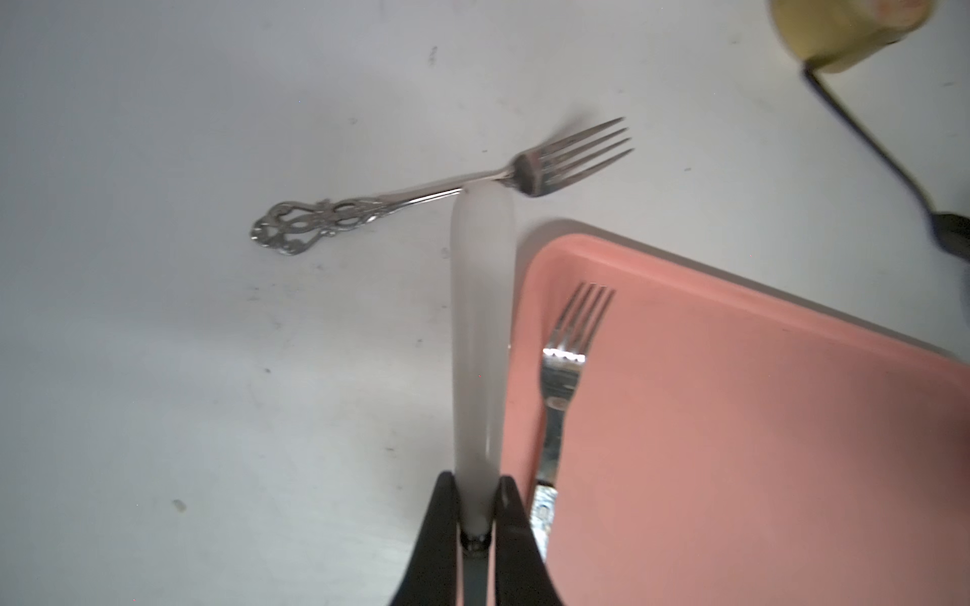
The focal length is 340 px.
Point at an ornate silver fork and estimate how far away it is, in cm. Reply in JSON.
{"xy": [420, 196], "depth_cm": 18.9}
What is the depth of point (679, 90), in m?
0.234
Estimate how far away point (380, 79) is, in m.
0.192
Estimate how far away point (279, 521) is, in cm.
16.0
